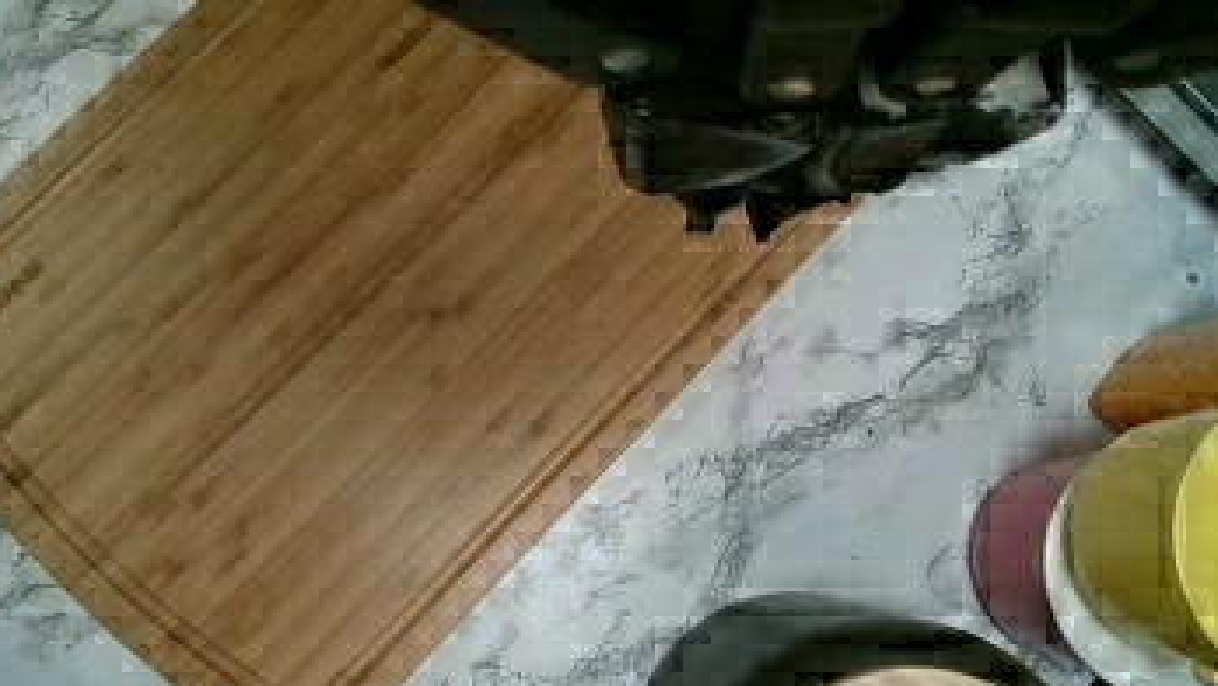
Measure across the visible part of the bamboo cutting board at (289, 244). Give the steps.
True size: about 29.2 cm
Edges: (119, 81), (562, 505)
Size in pixels = sqrt((562 - 119)^2 + (505 - 81)^2) = 613 px
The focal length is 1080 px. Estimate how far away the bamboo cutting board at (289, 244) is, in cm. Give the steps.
Distance = focal length * true size / size in pixels = 1080 * 29.2 / 613 = 51.4 cm
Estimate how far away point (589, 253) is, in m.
0.518
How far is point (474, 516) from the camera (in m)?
0.505
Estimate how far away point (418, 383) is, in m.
0.506
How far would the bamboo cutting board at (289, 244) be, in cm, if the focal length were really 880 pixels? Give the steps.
Distance = focal length * true size / size in pixels = 880 * 29.2 / 613 = 41.9 cm
